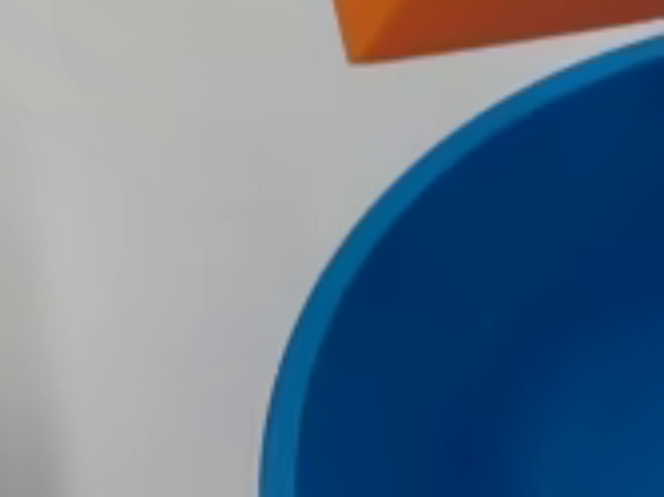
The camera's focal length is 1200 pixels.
Taking the spot at (x=495, y=471) as the closer one, how much farther is the spot at (x=228, y=320)?
[A] 57 millimetres
[B] 37 millimetres
[C] 87 millimetres
C
What's the depth of the spot at (x=483, y=475) in this frame?
[A] 273 millimetres
[B] 502 millimetres
[C] 924 millimetres
A
distance camera the spot at (x=65, y=455)
[A] 250 millimetres
[B] 351 millimetres
[C] 178 millimetres
B
